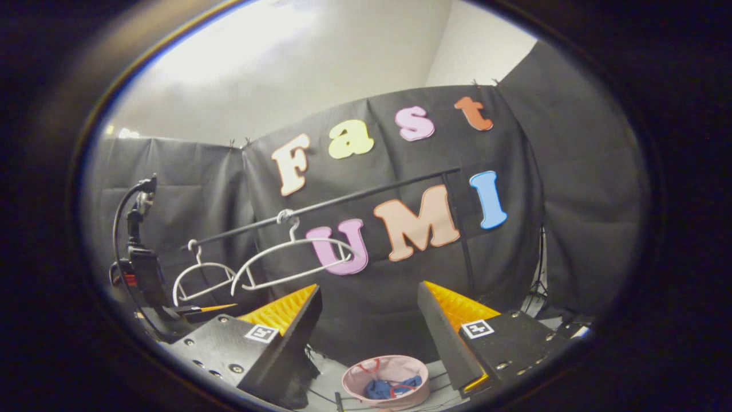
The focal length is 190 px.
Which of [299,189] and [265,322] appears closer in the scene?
[265,322]

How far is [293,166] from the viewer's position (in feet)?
3.034

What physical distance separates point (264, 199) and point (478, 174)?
1143mm

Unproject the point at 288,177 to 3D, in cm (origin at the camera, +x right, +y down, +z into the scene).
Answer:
(-42.0, -17.5, 92.6)

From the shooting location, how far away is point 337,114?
0.911m

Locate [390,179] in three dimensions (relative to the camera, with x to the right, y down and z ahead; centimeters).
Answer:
(11.2, -13.9, 81.9)

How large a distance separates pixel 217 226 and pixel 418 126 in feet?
3.868

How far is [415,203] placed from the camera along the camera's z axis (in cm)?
79.3

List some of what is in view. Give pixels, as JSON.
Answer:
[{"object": "black rail", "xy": [337, 200]}]

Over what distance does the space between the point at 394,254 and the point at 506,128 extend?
1.005 m

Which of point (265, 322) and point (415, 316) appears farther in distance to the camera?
point (415, 316)

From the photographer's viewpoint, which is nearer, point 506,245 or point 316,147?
point 506,245

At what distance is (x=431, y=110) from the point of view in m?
0.821

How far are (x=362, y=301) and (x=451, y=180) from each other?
0.778m

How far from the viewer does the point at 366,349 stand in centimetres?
74.3

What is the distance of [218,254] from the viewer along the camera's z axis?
25.67 inches

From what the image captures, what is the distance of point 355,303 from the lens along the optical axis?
2.579 feet

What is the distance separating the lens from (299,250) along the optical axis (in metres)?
0.867
